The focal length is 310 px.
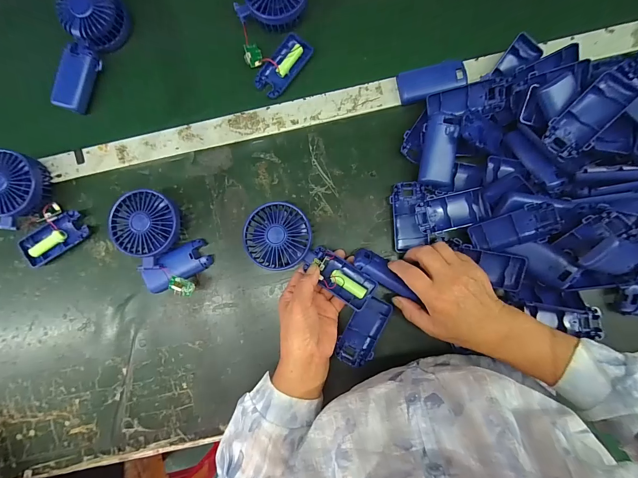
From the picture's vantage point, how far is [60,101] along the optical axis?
436mm

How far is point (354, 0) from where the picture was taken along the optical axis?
54.4 centimetres

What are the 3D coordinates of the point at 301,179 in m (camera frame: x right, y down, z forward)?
(-0.025, -0.085, 0.438)

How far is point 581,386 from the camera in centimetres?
29.5

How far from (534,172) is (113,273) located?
573mm

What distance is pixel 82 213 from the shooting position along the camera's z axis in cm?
43.7

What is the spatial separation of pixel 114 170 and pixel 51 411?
0.348 m

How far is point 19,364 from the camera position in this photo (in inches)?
17.09

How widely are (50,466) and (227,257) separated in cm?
37.5

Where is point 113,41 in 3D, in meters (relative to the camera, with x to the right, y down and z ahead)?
(-0.298, -0.286, 0.449)

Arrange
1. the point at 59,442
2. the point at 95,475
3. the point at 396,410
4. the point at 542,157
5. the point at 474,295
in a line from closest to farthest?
the point at 396,410
the point at 474,295
the point at 542,157
the point at 59,442
the point at 95,475

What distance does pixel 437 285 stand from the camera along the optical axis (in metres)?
0.342

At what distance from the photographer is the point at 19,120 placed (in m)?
0.515

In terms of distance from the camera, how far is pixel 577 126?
0.355 m

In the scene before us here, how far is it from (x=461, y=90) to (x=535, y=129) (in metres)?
0.100

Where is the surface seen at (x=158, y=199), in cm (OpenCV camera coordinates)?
(-21.0, -5.2, 40.6)

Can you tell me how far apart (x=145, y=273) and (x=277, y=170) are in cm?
22.9

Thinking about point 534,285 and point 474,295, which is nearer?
point 474,295

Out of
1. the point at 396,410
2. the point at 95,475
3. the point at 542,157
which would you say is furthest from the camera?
the point at 95,475

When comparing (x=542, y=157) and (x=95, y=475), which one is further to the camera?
(x=95, y=475)

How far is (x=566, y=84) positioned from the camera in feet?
1.150

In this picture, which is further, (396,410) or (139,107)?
(139,107)

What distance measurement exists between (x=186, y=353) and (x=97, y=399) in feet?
0.455
